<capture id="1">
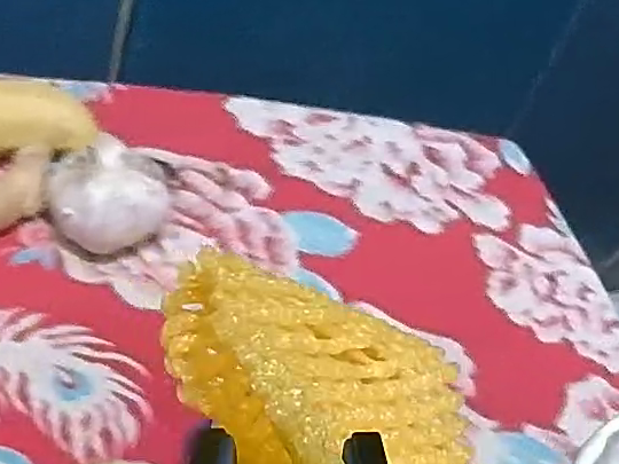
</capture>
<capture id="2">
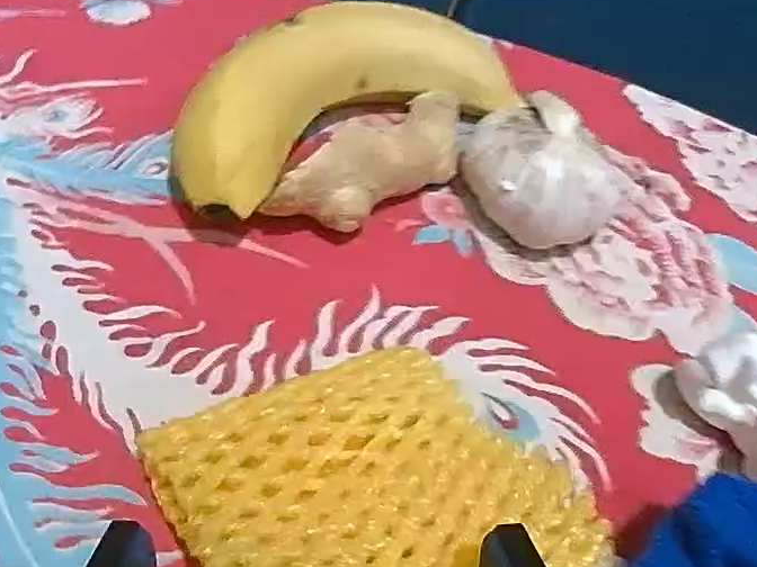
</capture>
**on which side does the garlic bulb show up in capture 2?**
right

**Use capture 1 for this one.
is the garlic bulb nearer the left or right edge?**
left

